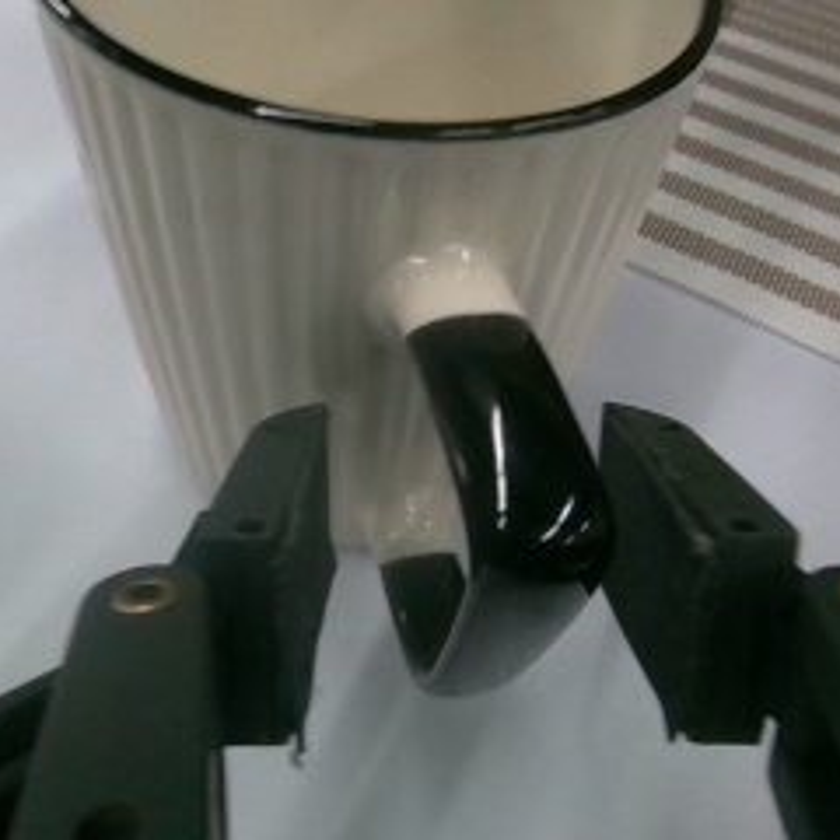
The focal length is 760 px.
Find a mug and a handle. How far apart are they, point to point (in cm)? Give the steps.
Mug: pixel (372, 166), depth ~ 7.6 cm
Handle: pixel (481, 621), depth ~ 7.1 cm
Difference in the image plane ~ 4.5 cm
Depth difference = 7.6 - 7.1 = 0.5 cm
Straight-line distance = sqrt(difference in the image plane**2 + depth difference**2) = sqrt(4.5**2 + 0.5**2) = 4.5 cm
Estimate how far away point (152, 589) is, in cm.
7.0
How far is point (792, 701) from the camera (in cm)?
6.7
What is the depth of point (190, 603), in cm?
6.8
